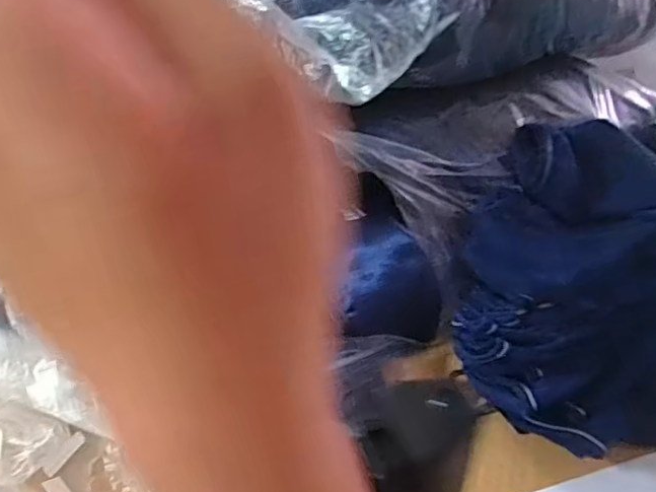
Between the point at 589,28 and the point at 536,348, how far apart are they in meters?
0.274

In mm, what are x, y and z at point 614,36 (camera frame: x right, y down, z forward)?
(233, -167, 542)

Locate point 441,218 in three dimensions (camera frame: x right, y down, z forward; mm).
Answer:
(79, -16, 439)

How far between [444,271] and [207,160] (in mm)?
344

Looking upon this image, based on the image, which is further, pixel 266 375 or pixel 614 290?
pixel 614 290

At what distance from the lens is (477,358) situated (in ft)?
1.309

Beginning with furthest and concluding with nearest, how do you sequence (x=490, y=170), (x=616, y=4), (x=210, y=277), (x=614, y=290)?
1. (x=616, y=4)
2. (x=490, y=170)
3. (x=614, y=290)
4. (x=210, y=277)

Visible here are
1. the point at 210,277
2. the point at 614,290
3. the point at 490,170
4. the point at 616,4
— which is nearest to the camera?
the point at 210,277

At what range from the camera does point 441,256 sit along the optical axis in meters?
0.432

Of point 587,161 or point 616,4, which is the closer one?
point 587,161

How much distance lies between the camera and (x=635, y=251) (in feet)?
1.332

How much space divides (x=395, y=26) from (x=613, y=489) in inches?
13.66

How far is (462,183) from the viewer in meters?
0.452

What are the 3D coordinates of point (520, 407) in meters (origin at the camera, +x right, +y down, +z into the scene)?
(0.124, 0.108, 0.384)

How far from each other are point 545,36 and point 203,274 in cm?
46.7

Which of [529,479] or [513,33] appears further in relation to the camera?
[513,33]

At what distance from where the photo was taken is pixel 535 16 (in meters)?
0.482

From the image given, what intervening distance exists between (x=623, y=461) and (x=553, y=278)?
139mm

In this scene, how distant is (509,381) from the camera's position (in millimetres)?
388

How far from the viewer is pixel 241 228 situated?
109mm

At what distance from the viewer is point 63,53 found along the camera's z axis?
9.7 centimetres

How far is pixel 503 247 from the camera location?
422 millimetres
